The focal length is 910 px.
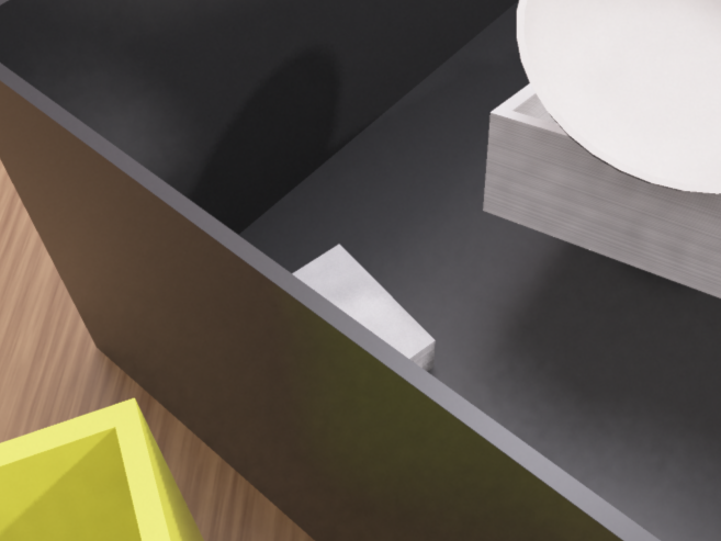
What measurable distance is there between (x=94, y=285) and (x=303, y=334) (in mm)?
180

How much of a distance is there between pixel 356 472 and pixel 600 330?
0.738 ft

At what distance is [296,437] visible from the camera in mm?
345

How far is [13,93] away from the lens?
1.030 ft

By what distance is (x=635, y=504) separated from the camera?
1.447 ft

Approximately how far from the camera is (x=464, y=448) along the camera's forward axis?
24.1 cm

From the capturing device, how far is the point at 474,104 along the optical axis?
1.993 feet

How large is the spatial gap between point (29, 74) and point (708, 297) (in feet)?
1.214

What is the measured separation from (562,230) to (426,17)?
0.220m

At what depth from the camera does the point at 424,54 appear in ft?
1.987

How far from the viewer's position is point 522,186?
425 mm

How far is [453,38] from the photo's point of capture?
0.626m

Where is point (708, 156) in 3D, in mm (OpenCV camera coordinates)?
(144, -47, 376)

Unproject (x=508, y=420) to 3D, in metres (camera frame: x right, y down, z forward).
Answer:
(0.076, 0.077, 0.470)

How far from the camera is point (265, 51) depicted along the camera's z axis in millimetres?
475

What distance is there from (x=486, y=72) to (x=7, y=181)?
12.88 inches

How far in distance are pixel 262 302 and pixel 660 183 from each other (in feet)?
0.527

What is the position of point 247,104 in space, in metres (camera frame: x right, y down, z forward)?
(-0.061, -0.089, 0.488)

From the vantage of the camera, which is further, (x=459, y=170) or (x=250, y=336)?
(x=459, y=170)
